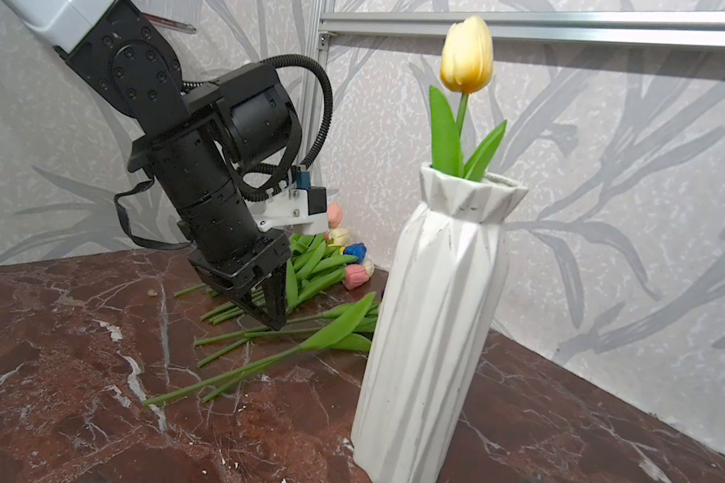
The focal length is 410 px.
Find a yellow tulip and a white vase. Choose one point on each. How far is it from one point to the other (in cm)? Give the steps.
Yellow tulip: at (468, 50), depth ≈ 27.3 cm
White vase: at (448, 271), depth ≈ 27.2 cm
Offset in the image plane ≈ 14.0 cm
Depth offset = 27.3 − 27.2 = 0.1 cm
Straight-line distance = √(offset in the image plane² + depth offset²) = √(14.0² + 0.1²) = 14.0 cm
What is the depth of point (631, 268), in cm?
51.4
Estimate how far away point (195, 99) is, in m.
0.315
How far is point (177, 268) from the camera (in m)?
0.639
